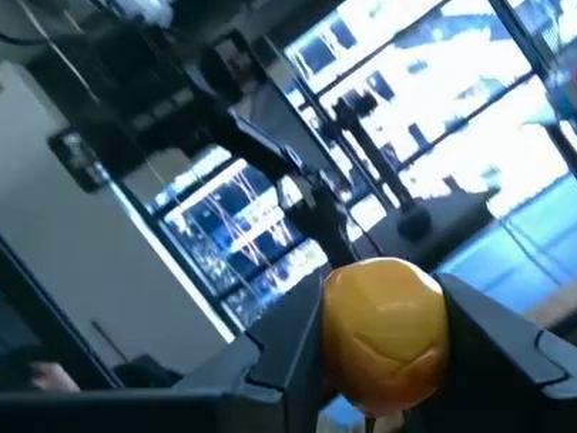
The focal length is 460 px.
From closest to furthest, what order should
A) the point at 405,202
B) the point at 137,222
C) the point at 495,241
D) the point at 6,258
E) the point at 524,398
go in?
the point at 524,398 < the point at 6,258 < the point at 405,202 < the point at 495,241 < the point at 137,222

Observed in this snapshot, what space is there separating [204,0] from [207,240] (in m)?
1.810

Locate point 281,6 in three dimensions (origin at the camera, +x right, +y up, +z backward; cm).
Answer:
(-4.6, 155.4, -340.3)

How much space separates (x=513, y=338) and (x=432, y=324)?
0.018 meters

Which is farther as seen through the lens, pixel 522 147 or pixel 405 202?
pixel 522 147

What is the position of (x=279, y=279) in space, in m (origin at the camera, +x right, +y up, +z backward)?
(-0.057, -0.512, -3.772)

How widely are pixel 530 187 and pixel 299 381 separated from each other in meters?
3.750

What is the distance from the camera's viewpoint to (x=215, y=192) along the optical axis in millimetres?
3735

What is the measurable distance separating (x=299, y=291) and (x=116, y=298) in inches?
144.90

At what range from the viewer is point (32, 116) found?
344.0 centimetres

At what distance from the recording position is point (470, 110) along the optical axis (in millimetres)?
3333

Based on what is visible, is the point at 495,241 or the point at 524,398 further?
the point at 495,241

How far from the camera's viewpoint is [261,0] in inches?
134.25

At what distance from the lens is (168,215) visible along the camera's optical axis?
3.791 meters

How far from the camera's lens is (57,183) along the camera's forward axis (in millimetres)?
3472

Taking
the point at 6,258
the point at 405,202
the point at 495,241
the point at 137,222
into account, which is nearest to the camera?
the point at 6,258

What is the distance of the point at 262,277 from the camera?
378.5 centimetres

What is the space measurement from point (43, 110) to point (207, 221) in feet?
4.548

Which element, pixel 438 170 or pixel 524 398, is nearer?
pixel 524 398

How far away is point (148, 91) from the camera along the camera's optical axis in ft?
1.314

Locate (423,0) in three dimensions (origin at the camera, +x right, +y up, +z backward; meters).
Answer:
(1.002, 1.598, -3.288)

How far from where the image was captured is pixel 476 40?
10.733ft

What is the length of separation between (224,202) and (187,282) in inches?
26.94
